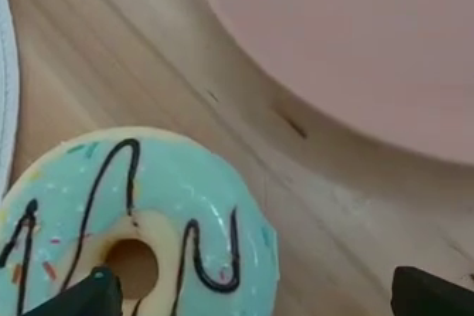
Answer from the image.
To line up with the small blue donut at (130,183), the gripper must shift left.
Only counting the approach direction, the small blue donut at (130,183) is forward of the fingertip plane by 1.8 centimeters.
